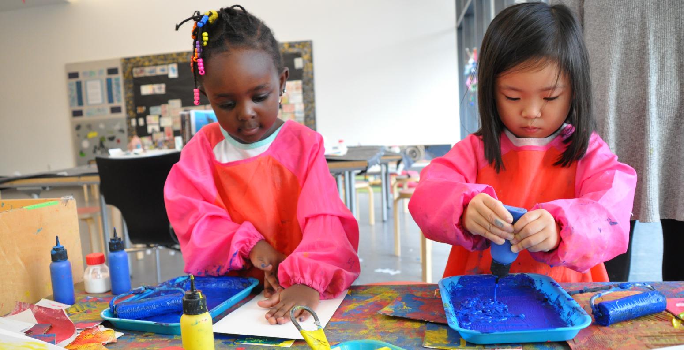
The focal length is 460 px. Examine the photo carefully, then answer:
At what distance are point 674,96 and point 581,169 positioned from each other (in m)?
0.50

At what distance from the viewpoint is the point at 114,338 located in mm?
807

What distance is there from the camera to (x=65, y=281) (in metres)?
1.01

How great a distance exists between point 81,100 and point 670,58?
7793 millimetres

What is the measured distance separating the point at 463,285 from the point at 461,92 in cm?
590

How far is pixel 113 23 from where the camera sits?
280 inches

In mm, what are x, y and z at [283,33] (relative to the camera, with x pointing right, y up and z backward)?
(-869, 2086, -6789)

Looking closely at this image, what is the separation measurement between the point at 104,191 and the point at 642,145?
2.54 metres

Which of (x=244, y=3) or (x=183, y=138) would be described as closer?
(x=183, y=138)

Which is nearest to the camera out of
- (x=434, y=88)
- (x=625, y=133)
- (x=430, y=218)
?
(x=430, y=218)

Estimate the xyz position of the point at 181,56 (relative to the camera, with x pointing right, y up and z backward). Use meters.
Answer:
(-2.42, 1.79, -6.94)

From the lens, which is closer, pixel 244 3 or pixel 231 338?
pixel 231 338

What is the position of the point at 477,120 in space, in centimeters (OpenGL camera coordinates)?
(35, 14, -119)

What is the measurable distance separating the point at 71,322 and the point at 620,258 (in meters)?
1.47

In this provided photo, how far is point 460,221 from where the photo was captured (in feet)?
3.06

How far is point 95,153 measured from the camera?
23.7 feet

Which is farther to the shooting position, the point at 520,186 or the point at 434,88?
the point at 434,88

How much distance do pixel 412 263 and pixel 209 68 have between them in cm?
275

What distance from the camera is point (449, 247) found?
393cm

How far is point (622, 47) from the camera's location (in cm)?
133

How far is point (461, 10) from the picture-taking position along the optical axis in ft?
20.3

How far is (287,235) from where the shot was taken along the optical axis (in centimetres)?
122

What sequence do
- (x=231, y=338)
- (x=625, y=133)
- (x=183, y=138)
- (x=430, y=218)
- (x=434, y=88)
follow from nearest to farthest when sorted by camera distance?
(x=231, y=338) < (x=430, y=218) < (x=625, y=133) < (x=183, y=138) < (x=434, y=88)
